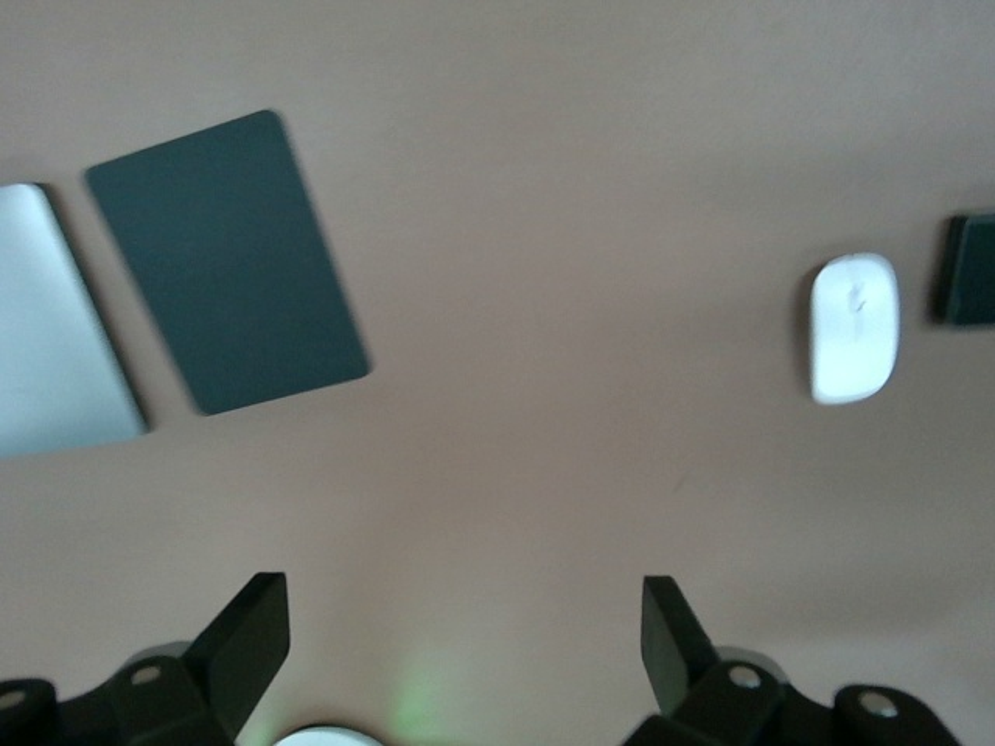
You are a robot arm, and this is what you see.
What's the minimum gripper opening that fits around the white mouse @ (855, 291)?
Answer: 59 millimeters
